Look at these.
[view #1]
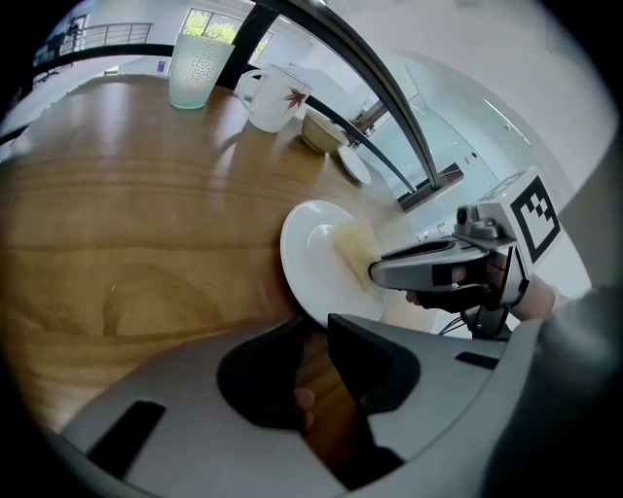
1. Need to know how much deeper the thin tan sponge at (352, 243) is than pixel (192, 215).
~6.4 cm
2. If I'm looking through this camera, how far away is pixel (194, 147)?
~10.7 cm
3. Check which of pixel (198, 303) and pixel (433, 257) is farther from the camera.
Pixel (433, 257)
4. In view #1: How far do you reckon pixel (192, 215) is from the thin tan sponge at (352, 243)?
~14.7 cm
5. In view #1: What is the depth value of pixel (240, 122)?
~16.7 cm
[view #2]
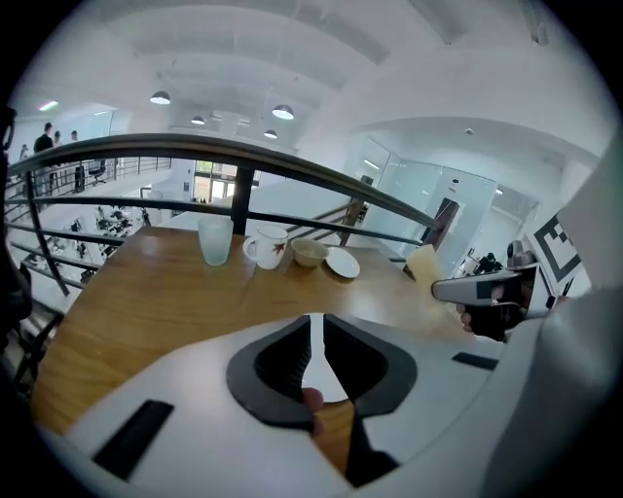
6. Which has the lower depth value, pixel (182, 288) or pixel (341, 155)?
Pixel (182, 288)
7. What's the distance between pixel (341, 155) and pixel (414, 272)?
~346.2 cm
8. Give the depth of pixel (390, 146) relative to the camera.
~303.7 cm
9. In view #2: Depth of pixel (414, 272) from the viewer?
~17.5 cm
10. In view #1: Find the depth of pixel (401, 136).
~269.5 cm
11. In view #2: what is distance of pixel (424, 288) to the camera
~16.8 cm
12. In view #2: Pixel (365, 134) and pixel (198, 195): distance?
~529.4 cm
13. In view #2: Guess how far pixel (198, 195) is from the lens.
~405.1 cm
